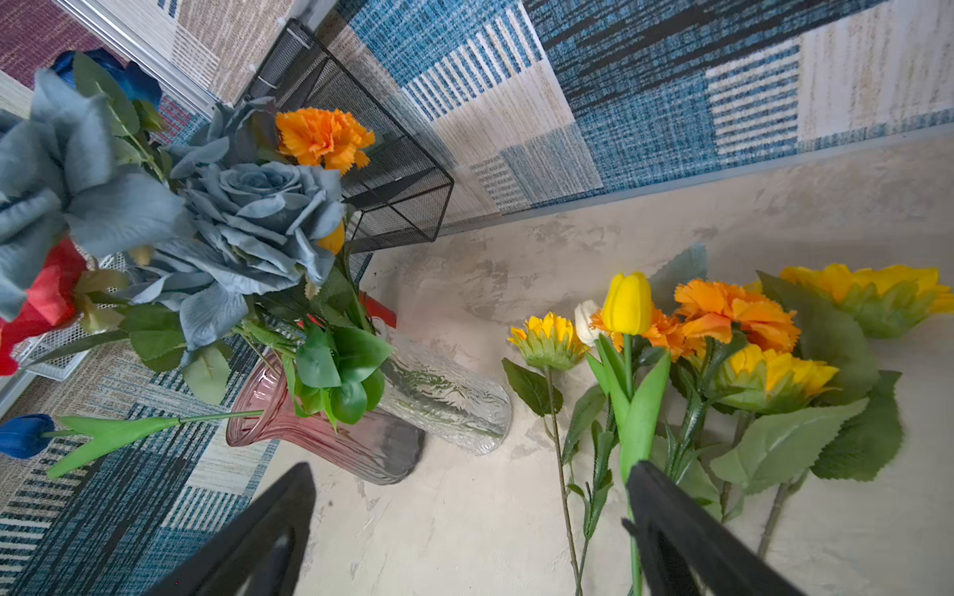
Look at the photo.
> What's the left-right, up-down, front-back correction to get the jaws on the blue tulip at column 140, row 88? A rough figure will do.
left 0.29 metres, then up 0.11 metres, then forward 0.27 metres
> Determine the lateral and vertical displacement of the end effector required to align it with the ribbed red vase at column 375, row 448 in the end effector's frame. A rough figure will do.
left 0.12 metres, then down 0.26 metres
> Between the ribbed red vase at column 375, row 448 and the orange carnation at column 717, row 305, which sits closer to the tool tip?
the orange carnation
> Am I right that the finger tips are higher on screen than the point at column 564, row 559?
yes
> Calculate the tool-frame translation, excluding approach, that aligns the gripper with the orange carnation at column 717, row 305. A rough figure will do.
right 0.17 metres, then down 0.02 metres
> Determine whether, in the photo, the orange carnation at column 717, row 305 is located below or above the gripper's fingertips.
above
